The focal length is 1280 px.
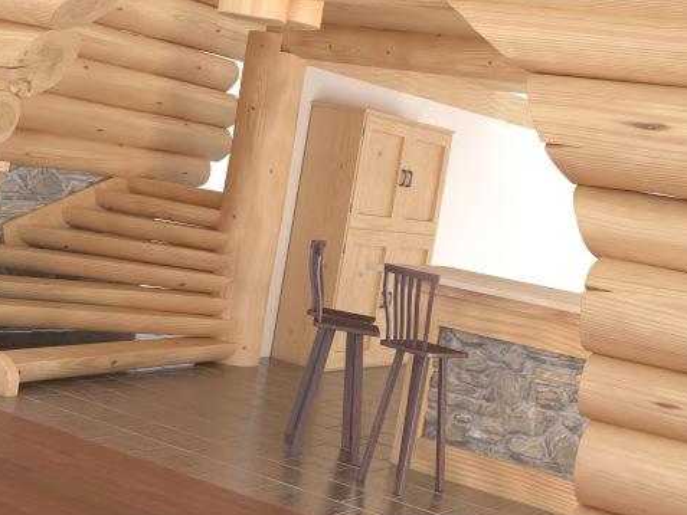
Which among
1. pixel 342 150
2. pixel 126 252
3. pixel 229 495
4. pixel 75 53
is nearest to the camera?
pixel 229 495

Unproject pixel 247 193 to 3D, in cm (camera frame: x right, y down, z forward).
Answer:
(-84, -56, 1105)

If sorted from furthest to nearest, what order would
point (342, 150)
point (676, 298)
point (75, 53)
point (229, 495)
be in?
point (342, 150) > point (75, 53) > point (229, 495) > point (676, 298)

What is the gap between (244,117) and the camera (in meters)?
11.1

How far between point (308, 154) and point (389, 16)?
240 cm

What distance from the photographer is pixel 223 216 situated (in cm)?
1114

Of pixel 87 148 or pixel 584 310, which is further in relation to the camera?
pixel 87 148

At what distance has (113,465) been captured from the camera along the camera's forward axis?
7.14m

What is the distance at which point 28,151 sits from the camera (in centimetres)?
1046

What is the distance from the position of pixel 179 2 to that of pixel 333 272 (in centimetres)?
288

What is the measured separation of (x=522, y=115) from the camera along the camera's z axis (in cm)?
1586

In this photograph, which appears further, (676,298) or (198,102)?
(198,102)

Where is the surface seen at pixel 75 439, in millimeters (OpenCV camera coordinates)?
(-1585, 1075, 7566)

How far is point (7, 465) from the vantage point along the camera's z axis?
22.2 feet

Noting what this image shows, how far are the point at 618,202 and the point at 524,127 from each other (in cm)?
1005

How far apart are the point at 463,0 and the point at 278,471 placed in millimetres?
3008

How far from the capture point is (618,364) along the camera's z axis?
6.02 meters

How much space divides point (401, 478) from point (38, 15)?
3644 mm

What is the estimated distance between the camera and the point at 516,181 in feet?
52.7

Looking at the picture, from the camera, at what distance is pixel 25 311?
9.26 meters

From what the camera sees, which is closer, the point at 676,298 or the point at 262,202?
the point at 676,298

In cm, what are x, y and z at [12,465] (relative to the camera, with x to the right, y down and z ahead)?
(-176, 110, 678)

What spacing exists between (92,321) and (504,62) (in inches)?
148
